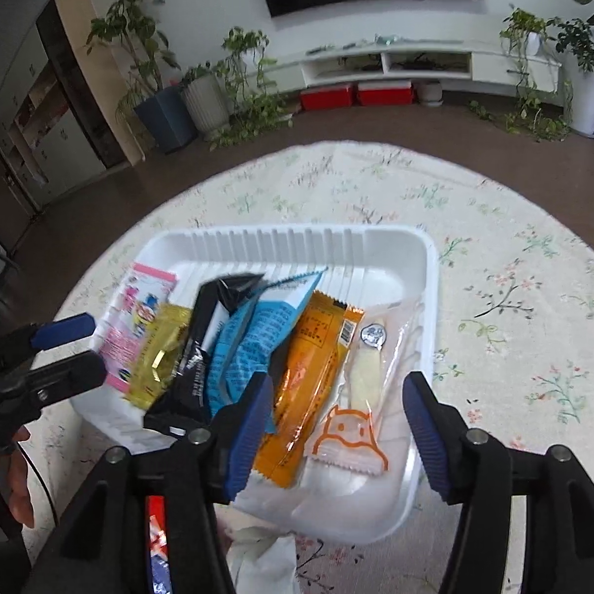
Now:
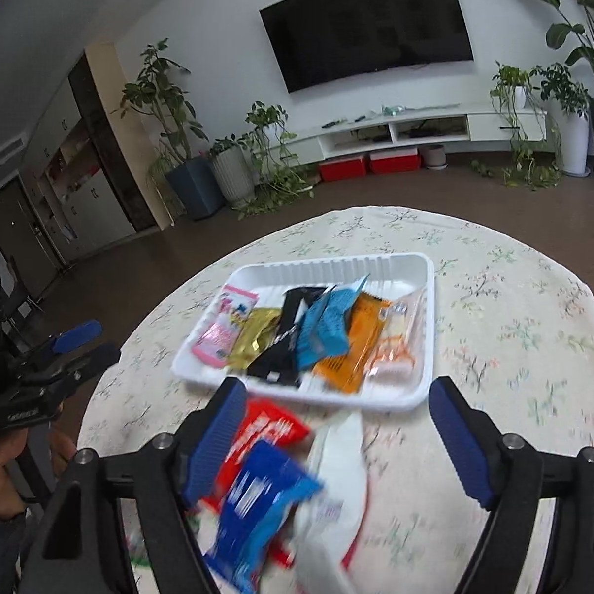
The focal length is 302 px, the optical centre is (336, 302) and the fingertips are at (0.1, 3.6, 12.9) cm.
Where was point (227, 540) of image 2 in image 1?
out of view
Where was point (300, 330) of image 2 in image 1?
[211, 361]
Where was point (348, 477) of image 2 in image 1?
out of view
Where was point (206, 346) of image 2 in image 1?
[107, 360]
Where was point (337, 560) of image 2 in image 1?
out of view
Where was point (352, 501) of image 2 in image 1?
out of view
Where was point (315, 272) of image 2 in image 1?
[251, 246]
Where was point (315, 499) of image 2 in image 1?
out of view
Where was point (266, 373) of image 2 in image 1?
[166, 427]
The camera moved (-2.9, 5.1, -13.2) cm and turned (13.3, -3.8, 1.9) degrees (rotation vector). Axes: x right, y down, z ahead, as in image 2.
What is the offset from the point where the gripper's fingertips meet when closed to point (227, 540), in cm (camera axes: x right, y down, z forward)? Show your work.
Match in image 1: out of view, so can't triangulate
Depth by eye ≈ 14.5 cm
Right of the camera ≈ -7.3 cm
Down from the camera ≈ 15.9 cm
From the fingertips = (right, down, depth) - fingertips = (-7.3, 15.9, 14.5) - (0.1, 3.6, 12.9) = (-7.4, 12.3, 1.6) cm
Between the fingers? no
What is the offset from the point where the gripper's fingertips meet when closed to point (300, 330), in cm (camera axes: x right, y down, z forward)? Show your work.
Match in image 1: (211, 361)
Lens distortion: small
Without the rotation = (211, 361) rotated by (-13.3, 3.8, -1.9) degrees = (229, 440)
Parallax in y = 440 - 330 = 110 px
Pixels from centre = 440 - 302 = 138 px
Depth = (focal length × move down - pixels from centre × move ahead) / parallax = (302 × 5.1 - 138 × (-13.2)) / 110 = (1540.2 - (-1821.6)) / 110 = 3361.8 / 110 = 30.6 cm
Right of the camera = (x - centre x) × depth / focal length = (300 - 336) × 30.6 / 302 = -3.6 cm
Down from the camera = (y - centre y) × depth / focal length = (330 - 302) × 30.6 / 302 = 2.8 cm
From the fingertips = (right, down, depth) - fingertips = (-3.6, 2.8, 30.6) - (0.1, 3.6, 12.9) = (-3.7, -0.8, 17.7) cm
Between the fingers? no
